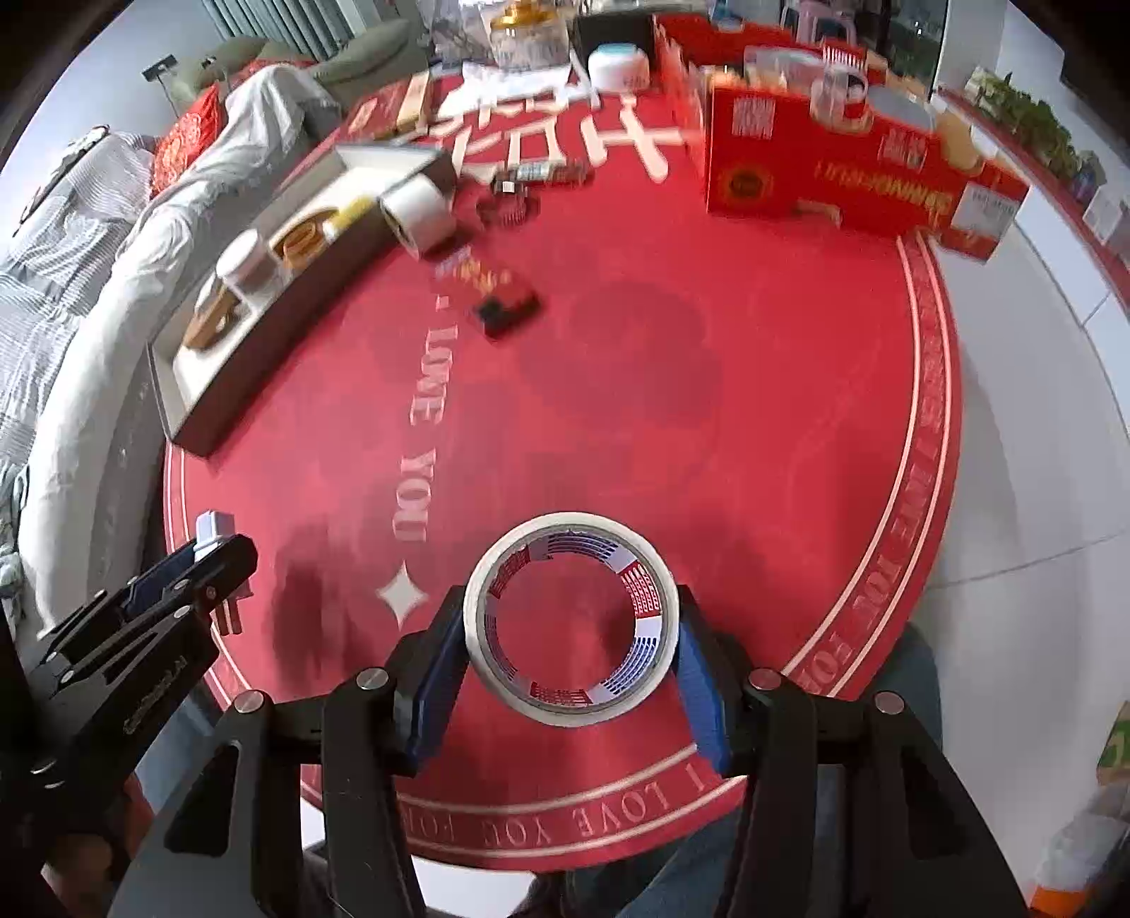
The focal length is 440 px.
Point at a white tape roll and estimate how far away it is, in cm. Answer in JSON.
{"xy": [626, 553], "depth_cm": 10.7}
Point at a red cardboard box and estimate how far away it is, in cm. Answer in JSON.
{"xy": [845, 176], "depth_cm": 17.0}
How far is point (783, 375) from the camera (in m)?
0.180
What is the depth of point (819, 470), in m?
0.163
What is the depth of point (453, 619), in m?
0.095
